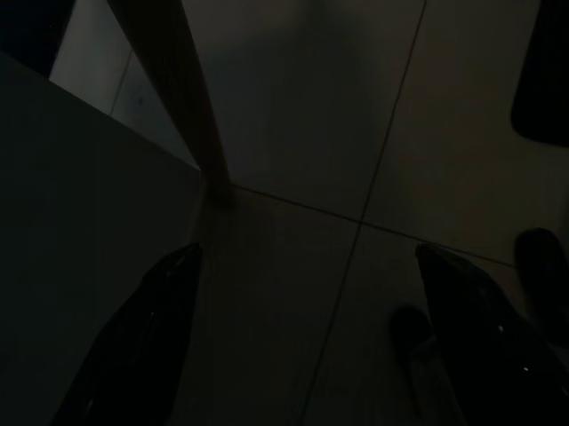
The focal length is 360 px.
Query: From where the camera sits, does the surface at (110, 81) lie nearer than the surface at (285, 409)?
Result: nope
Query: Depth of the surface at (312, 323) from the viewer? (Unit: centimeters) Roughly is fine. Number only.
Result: 69
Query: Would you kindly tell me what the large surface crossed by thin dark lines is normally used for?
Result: Walking and standing on.
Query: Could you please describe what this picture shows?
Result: It is a very dark view looking down at a tiled floor, with a wooden furniture leg at the upper left, a flat grey surface on the left, dark footwear at the lower right and black gripper fingers at the lower edges.
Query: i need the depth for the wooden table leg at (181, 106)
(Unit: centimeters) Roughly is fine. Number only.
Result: 37
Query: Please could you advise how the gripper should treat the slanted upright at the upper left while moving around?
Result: Avoid bumping it.
